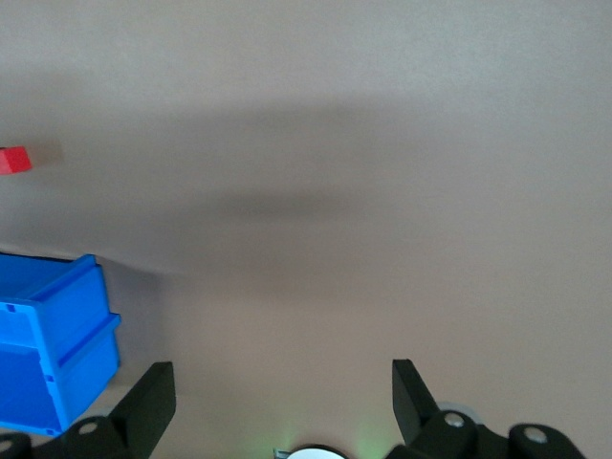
[INFO] the blue bin near 57,335 depth: 53 cm
[INFO] the red cube near 14,160 camera depth: 55 cm
[INFO] measured depth of the spot at pixel 76,135: 55 cm
[INFO] direct distance the red cube near 14,160–the blue bin near 57,335: 27 cm
[INFO] the spot at pixel 154,86 camera distance: 50 cm
[INFO] farther from viewpoint the spot at pixel 39,136 vs the spot at pixel 317,47: the spot at pixel 39,136
